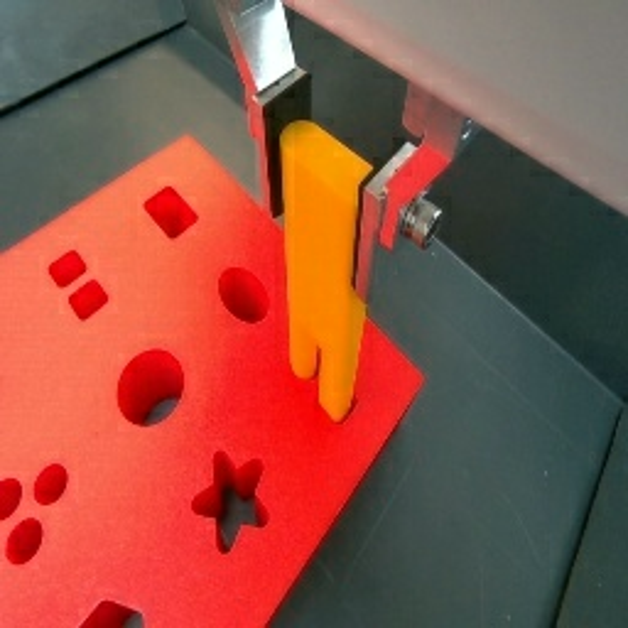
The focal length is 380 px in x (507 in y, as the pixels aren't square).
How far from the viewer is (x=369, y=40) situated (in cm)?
8.3

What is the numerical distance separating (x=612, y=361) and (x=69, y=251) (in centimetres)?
39.4

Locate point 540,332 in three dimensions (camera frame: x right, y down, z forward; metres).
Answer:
(0.197, 0.012, 0.320)

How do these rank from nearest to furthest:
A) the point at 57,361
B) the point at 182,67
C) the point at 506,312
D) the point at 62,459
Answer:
the point at 62,459 < the point at 57,361 < the point at 506,312 < the point at 182,67

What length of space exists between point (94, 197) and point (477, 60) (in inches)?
10.61

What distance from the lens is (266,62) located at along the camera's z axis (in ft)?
0.404

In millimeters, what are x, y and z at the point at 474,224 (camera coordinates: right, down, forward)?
(141, -56, 320)

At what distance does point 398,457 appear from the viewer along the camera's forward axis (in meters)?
0.262

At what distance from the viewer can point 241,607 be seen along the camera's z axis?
17.2cm

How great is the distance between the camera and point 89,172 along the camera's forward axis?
0.343 m

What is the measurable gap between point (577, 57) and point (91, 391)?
0.227m

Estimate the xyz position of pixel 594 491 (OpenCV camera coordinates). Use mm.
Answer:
(202, 94, 266)

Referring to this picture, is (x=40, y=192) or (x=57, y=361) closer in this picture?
(x=57, y=361)

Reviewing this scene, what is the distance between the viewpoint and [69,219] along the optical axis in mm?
256

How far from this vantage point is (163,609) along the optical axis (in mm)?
169

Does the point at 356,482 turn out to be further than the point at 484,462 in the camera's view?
No

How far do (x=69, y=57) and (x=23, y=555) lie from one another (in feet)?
1.230

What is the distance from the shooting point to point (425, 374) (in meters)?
0.292

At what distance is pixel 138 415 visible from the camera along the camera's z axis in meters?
0.240

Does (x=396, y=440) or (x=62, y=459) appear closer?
(x=62, y=459)

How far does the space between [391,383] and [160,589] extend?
0.475 ft

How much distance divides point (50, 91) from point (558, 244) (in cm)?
47.7

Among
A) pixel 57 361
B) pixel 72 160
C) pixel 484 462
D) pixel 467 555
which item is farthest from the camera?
pixel 72 160
